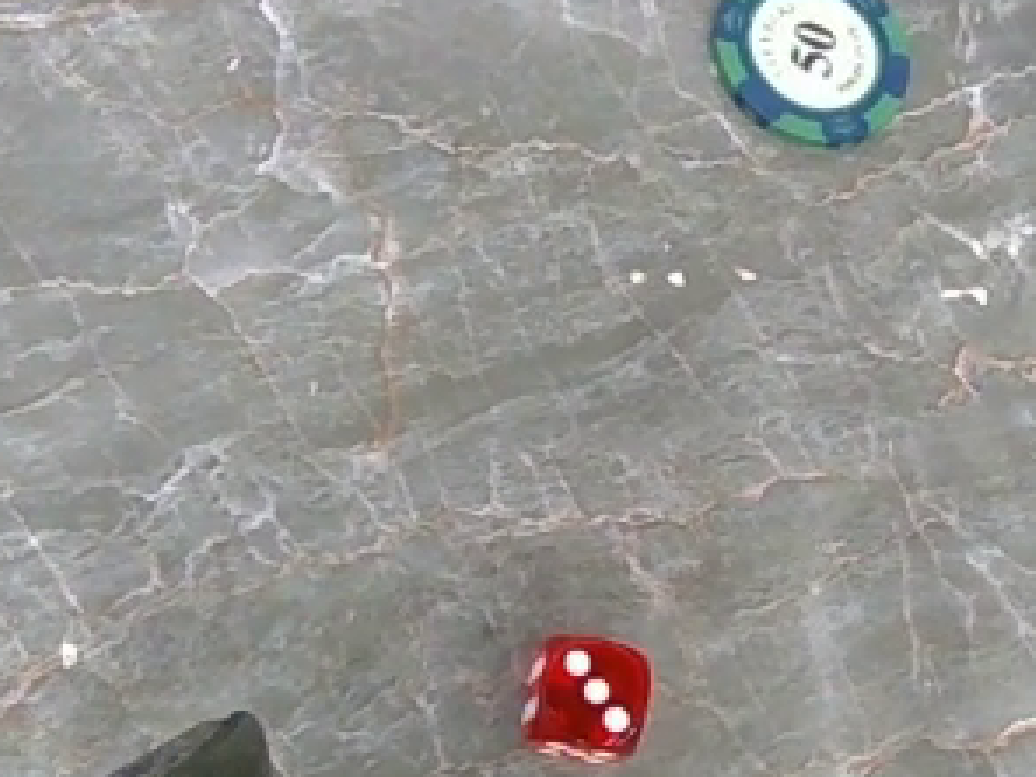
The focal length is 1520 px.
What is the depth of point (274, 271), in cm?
25.6
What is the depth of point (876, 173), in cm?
29.5
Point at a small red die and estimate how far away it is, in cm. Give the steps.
Pixel: (586, 705)
Edge pixels: (526, 687), (646, 708)
Apparent size = √((646 - 526)² + (708 - 687)²) = 122 px
Actual size ≈ 1.9 cm
Distance = focal length × actual size / apparent size = 1520 × 1.9 / 122 = 23.7 cm
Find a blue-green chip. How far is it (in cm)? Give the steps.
Pixel: (810, 47)
Edge pixels: (715, 54), (908, 54)
Apparent size = 908 - 715 = 193 px
Actual size ≈ 3.9 cm
Distance = focal length × actual size / apparent size = 1520 × 3.9 / 193 = 30.7 cm
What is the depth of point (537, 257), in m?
0.271
